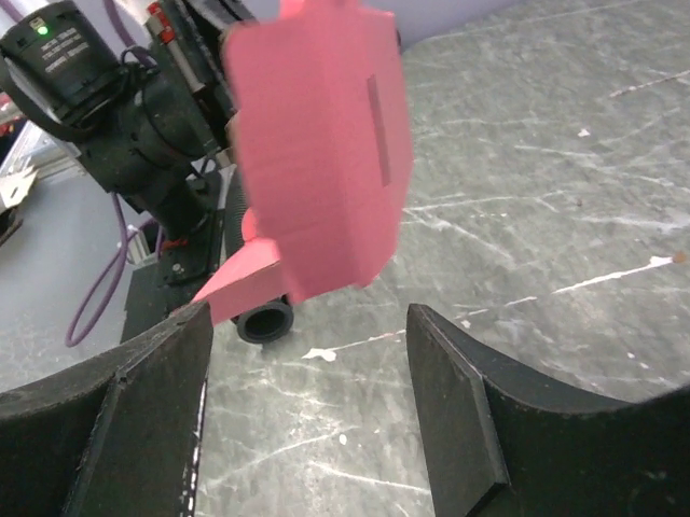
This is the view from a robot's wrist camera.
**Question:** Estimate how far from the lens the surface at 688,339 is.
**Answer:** 34.6 cm from the camera.

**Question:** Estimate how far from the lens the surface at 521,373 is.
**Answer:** 9.0 cm from the camera.

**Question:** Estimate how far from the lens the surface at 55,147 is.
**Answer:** 93.8 cm from the camera.

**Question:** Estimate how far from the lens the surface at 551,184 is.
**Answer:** 47.6 cm from the camera.

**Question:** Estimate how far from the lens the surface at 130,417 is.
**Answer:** 8.9 cm from the camera.

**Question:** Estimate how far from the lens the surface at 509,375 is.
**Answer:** 8.7 cm from the camera.

